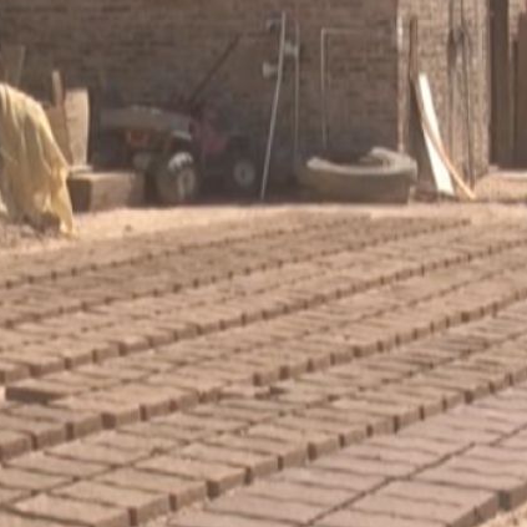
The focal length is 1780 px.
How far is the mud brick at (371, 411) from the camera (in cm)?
602.3
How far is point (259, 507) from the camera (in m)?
4.750
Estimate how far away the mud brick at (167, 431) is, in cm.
572.3
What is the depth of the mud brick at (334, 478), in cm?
510.0
